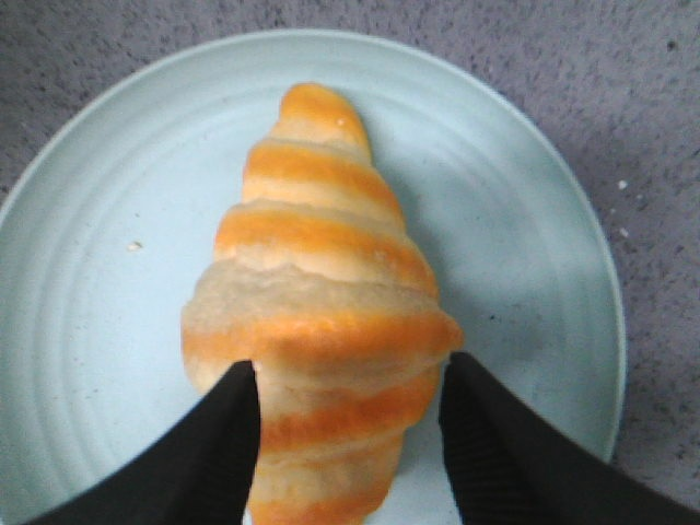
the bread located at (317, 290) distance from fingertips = 1.5 inches
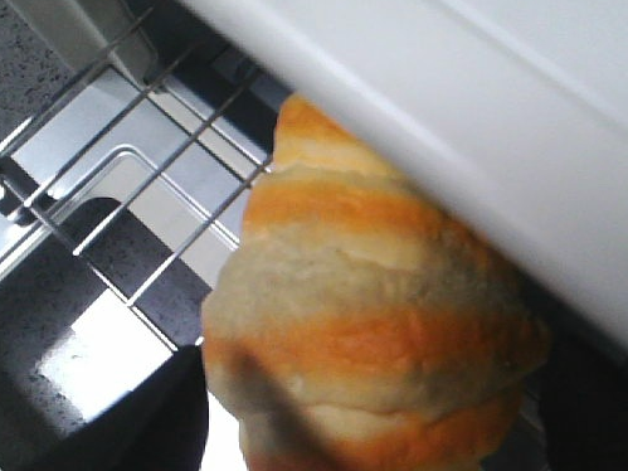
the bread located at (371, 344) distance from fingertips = 0.3 inches
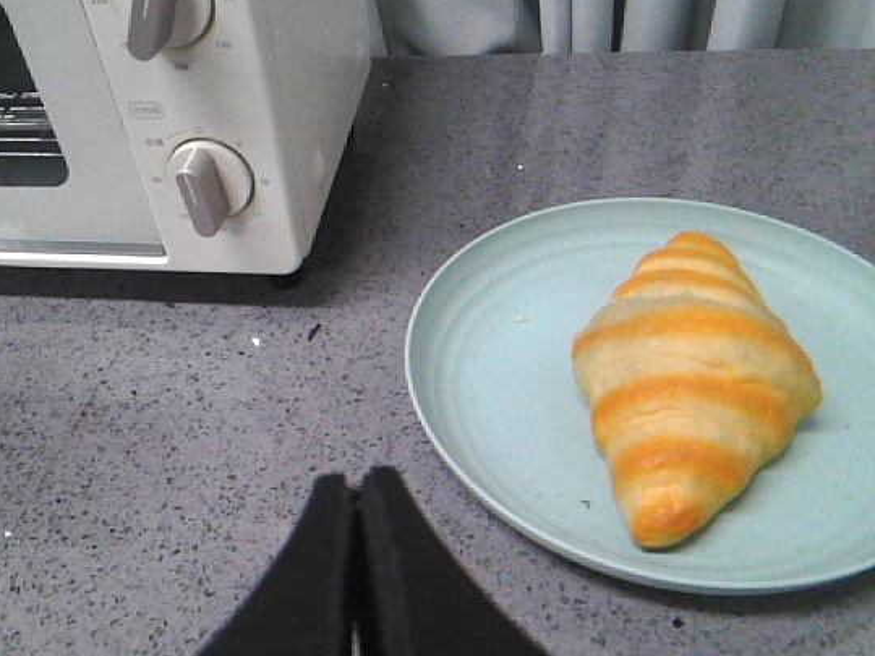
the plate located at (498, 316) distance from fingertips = 9.9 inches
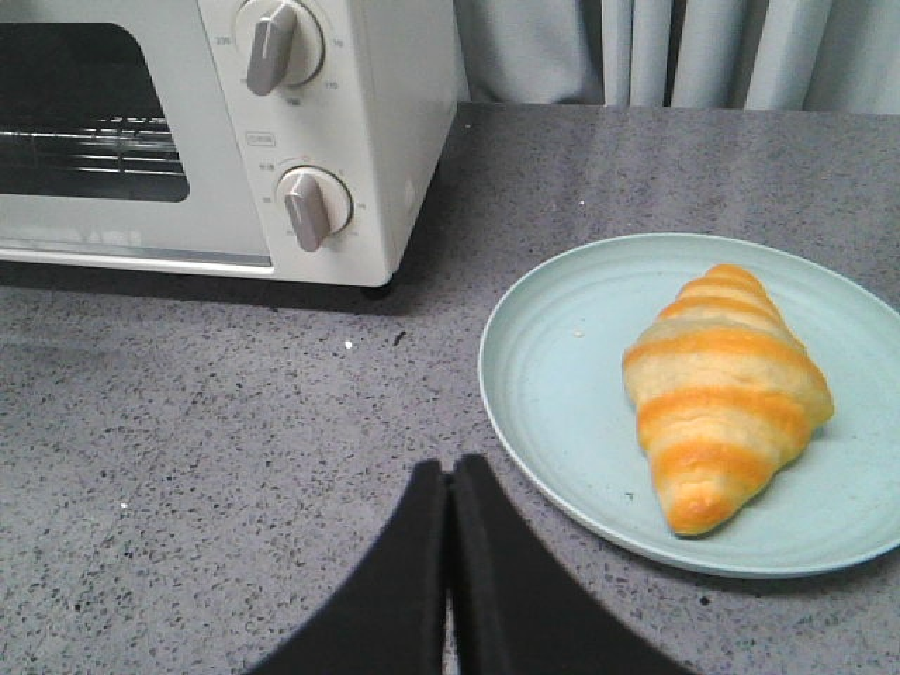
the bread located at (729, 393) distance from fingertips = 7.4 inches
